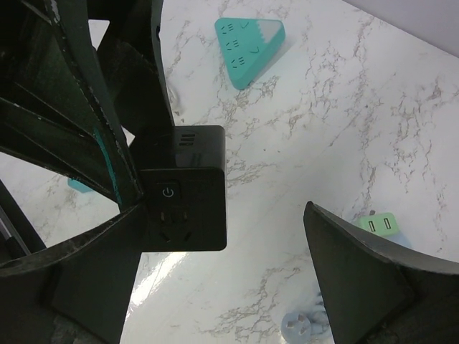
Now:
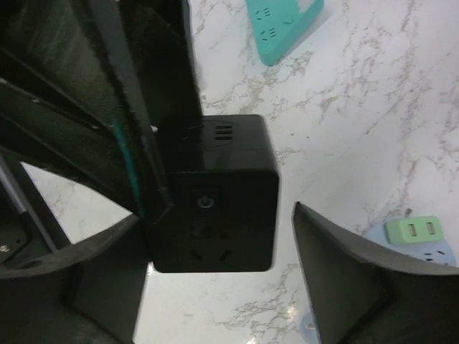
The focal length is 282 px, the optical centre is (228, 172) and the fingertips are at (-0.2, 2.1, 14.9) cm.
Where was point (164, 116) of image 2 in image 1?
[140, 127]
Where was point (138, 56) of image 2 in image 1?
[119, 79]
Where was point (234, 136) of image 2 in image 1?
[195, 142]
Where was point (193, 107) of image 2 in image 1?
[165, 120]
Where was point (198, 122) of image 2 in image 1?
[168, 132]
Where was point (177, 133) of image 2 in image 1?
[150, 140]
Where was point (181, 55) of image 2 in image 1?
[154, 78]
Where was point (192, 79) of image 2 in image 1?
[164, 98]
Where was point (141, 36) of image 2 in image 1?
[121, 64]
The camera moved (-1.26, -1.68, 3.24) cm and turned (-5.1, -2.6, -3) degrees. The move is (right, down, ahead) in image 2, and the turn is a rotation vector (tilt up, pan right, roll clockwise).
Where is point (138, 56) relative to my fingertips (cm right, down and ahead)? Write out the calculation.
Same point in image 1: (119, 79)
Lens distortion: small
Corrected for the turn = (119, 79) rotated by (5.1, 2.6, 3) degrees = (136, 47)
Parallax in y = 47 − 56 = -9 px, too small to triangulate
Depth by eye ≈ 14.0 cm
Right of the camera = (x − centre x) × depth / focal length = (138 − 228) × 14.0 / 282 = -4.5 cm
Down from the camera = (y − centre y) × depth / focal length = (56 − 172) × 14.0 / 282 = -5.8 cm
Offset = (right, down, depth) − fingertips = (-4.5, -5.8, 14.0) − (-0.2, 2.1, 14.9) = (-4.3, -7.9, -0.9) cm
Between the fingers? no
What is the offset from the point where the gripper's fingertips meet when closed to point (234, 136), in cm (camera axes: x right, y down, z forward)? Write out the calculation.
Same point in image 1: (195, 142)
Lens distortion: small
Corrected for the turn = (195, 142) rotated by (5.1, 2.6, 3) degrees = (210, 115)
Parallax in x = 210 − 234 = -24 px
Pixels from centre = 210 − 228 = -18 px
Depth = (focal length × move right − pixels from centre × move ahead) / parallax = (282 × (-1.26) − (-18) × 3.24) / (-24) = (-355.32 − (-58.32)) / (-24) = -297 / (-24) = 12.4 cm
Right of the camera = (x − centre x) × depth / focal length = (234 − 228) × 12.4 / 282 = 0.3 cm
Down from the camera = (y − centre y) × depth / focal length = (136 − 172) × 12.4 / 282 = -1.6 cm
Offset = (right, down, depth) − fingertips = (0.3, -1.6, 12.4) − (-0.2, 2.1, 14.9) = (0.5, -3.7, -2.5) cm
Between the fingers? no
